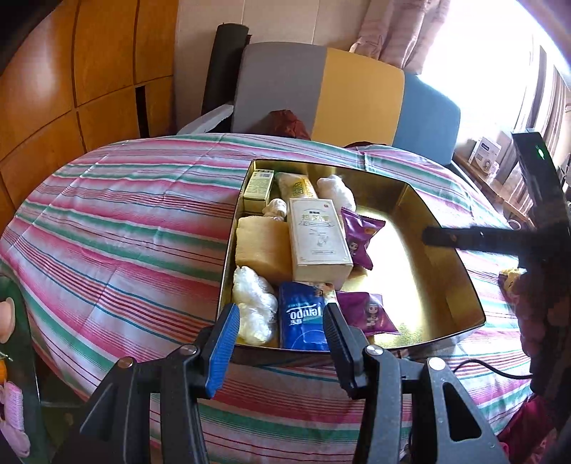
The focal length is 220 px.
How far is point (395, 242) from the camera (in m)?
0.300
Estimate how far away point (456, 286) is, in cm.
21.3
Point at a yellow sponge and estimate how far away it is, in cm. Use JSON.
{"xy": [262, 246], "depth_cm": 21.5}
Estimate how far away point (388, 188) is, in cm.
34.4
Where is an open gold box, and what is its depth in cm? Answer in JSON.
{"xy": [410, 256], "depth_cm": 28.4}
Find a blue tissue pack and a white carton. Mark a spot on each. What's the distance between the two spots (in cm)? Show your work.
Blue tissue pack: at (303, 321), depth ≈ 17.3 cm
White carton: at (318, 243), depth ≈ 20.4 cm
Difference in the image plane ≈ 6.6 cm
Depth difference = 20.4 − 17.3 = 3.1 cm
Total distance = √(difference in the image plane² + depth difference²) = √(6.6² + 3.1²) = 7.3 cm
